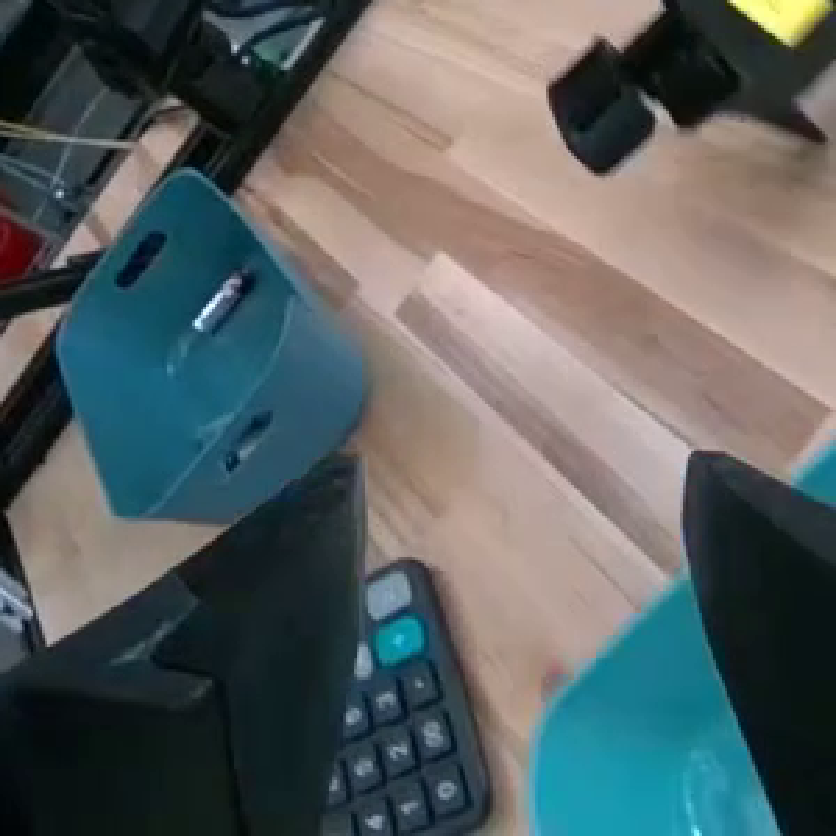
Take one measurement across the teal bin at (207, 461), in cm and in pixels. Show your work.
Real size ≈ 16.0 cm
Edge pixels: (91, 447), (296, 276)
Apparent size = √((296 - 91)² + (447 - 276)²) = 267 px
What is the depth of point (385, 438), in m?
0.474
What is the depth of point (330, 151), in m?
0.611
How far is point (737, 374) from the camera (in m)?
0.368
